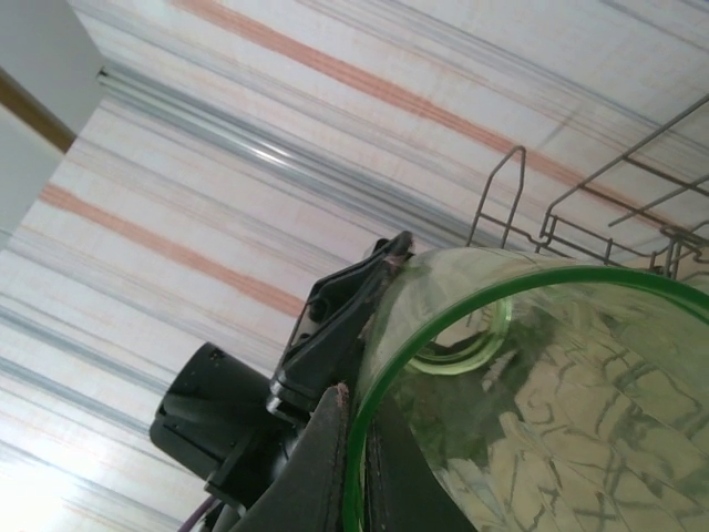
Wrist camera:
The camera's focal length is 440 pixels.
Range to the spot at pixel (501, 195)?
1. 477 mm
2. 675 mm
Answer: 2. 675 mm
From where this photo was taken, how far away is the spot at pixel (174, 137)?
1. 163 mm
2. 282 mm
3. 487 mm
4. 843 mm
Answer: 4. 843 mm
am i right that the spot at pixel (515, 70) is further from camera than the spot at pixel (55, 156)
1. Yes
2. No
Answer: 2. No
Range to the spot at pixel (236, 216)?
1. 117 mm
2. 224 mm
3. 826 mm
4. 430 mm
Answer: 3. 826 mm
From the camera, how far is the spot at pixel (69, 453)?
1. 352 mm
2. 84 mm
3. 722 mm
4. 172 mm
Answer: 3. 722 mm
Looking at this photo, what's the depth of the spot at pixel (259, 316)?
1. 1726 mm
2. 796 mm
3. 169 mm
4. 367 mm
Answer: 2. 796 mm
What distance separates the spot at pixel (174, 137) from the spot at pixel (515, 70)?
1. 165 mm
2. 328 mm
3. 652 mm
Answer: 3. 652 mm
